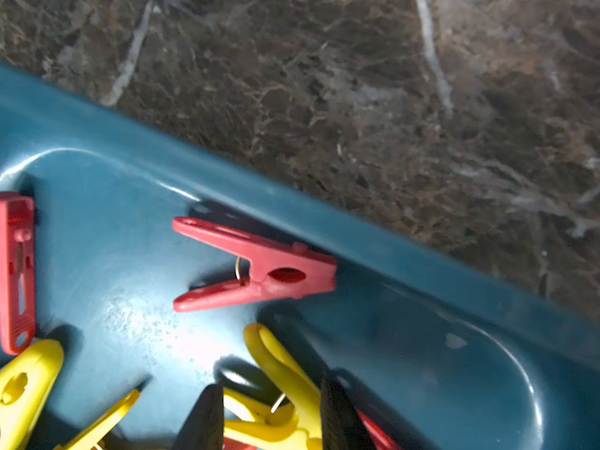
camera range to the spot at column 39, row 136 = 104 millimetres
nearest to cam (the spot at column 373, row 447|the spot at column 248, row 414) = the spot at column 373, row 447
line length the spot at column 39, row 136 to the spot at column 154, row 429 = 112 millimetres
